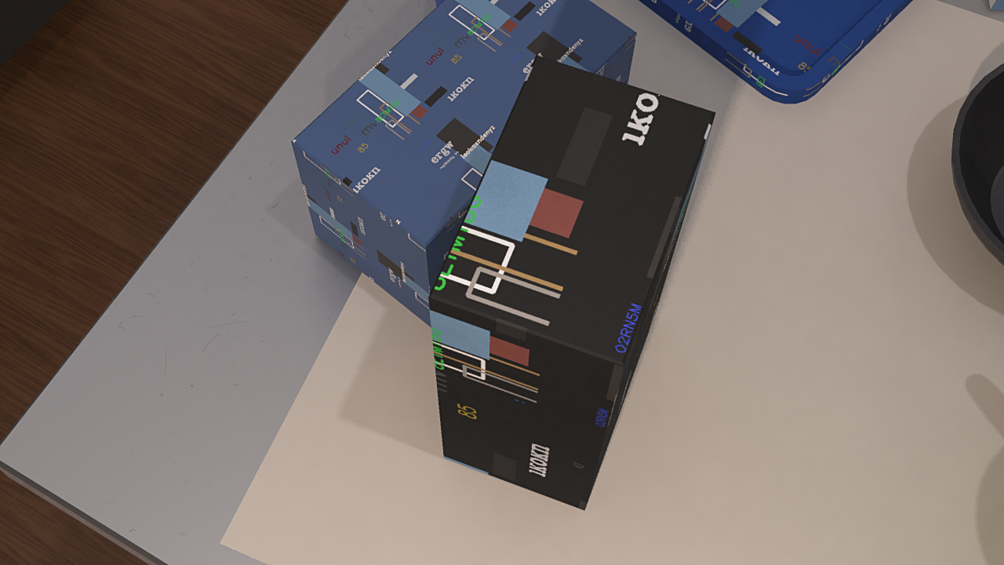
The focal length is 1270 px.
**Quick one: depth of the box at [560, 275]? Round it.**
38 cm

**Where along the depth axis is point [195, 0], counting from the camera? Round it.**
164 cm

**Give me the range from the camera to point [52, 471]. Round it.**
51 cm

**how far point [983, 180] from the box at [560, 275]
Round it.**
28 cm

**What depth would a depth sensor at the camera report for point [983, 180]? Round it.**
57 cm

